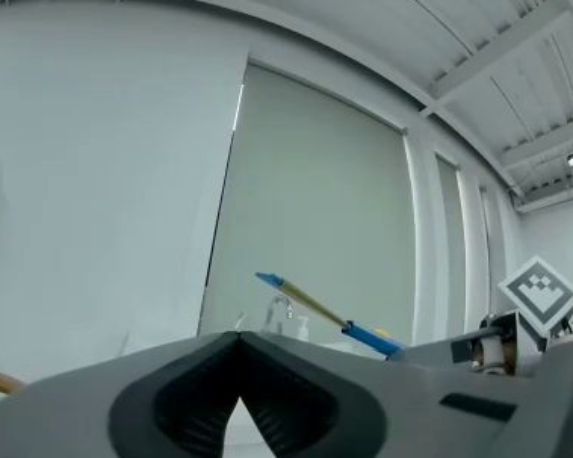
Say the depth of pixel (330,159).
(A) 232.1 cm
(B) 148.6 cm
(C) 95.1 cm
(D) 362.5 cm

B

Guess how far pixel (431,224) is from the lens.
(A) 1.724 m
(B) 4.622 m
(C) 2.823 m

A

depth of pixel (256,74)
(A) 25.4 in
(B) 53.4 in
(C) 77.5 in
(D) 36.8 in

B

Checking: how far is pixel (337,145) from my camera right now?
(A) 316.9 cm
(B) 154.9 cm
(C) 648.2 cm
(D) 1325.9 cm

B

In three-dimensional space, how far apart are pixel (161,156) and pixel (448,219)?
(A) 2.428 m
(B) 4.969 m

A

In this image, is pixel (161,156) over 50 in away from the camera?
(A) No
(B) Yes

A

